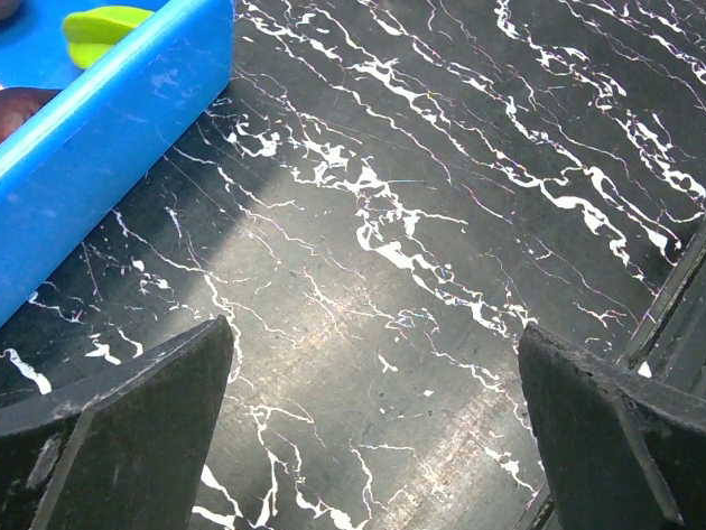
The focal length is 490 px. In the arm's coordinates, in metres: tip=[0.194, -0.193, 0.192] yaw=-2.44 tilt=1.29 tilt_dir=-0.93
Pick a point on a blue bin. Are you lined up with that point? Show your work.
Blue bin: pixel (2, 229)
Spot straight below the gripper: (319, 413)
Gap right in the image ≈ -0.171 m
Gap up in the image ≈ 0.073 m
Image right, in the arm's axes = (cos(yaw), sin(yaw)) = (cos(-2.44), sin(-2.44)) = (-0.764, -0.645)
Image up, in the arm's axes = (-sin(yaw), cos(yaw)) = (0.645, -0.764)
Move = gap right × image right + gap up × image up = -0.171 × (-0.764, -0.645) + 0.073 × (0.645, -0.764) = (0.178, 0.055) m
Target = tip + move = (0.194, -0.193) + (0.178, 0.055) = (0.372, -0.138) m
Length of the move = √(0.178² + 0.055²) = 0.186 m
Lined up (within 0.02 m)? 0.186 ≥ 0.02, so no
